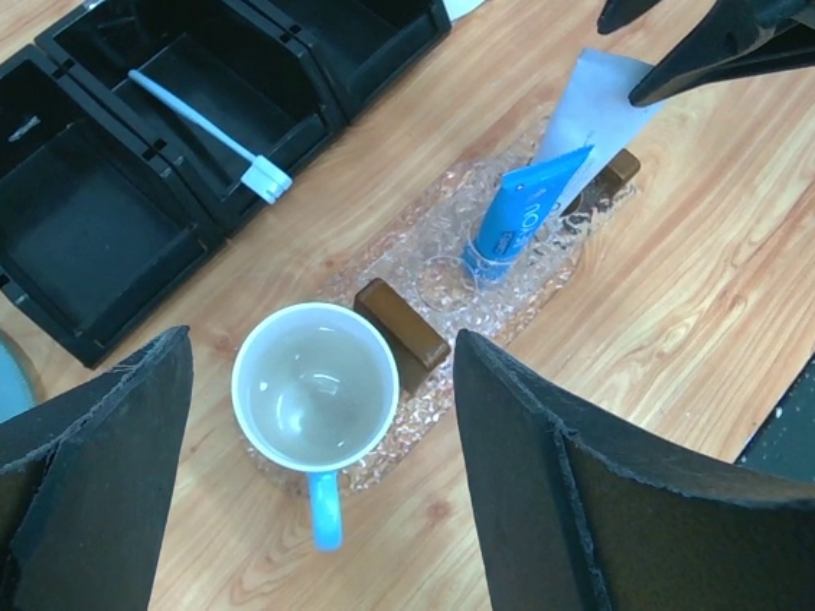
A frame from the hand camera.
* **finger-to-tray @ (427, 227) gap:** 315 millimeters
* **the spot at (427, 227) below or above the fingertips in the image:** above
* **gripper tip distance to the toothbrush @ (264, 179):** 265 millimeters
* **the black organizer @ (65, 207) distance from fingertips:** 364 millimeters
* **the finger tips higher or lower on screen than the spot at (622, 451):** higher
